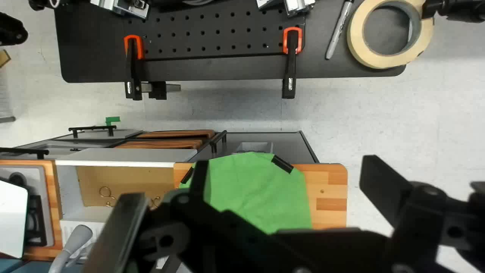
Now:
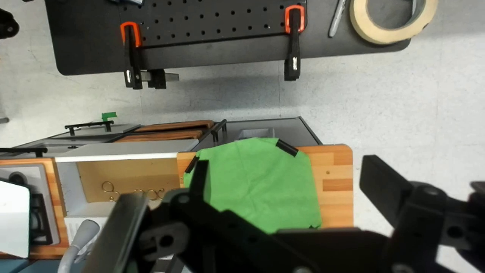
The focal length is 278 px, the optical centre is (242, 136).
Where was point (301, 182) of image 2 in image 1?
[294, 198]
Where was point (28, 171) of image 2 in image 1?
[28, 173]
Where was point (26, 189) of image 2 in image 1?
[25, 189]
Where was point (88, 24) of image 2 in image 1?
[94, 35]
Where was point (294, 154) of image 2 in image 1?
[289, 171]
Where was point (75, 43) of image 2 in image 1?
[81, 52]
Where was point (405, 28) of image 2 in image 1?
[400, 55]
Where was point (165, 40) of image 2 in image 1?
[167, 54]
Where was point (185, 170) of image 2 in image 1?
[181, 181]
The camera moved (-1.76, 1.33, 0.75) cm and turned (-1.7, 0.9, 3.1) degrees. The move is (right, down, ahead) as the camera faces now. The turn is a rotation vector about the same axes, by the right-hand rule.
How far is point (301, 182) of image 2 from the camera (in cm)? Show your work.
Match in image 1: (294, 198)
Lens distortion: small
Without the rotation = (294, 198) rotated by (1.7, -0.9, -3.1) degrees = (292, 186)
Disparity in x = 292 - 301 = -9 px, too small to triangulate
Estimated depth: about 62.5 cm
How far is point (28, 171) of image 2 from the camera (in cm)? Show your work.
Match in image 1: (28, 173)
Lens distortion: small
Without the rotation = (28, 173) rotated by (1.7, -0.9, -3.1) degrees = (24, 177)
Disparity in y = 177 - 171 = 6 px, too small to triangulate
Estimated depth: about 67.5 cm
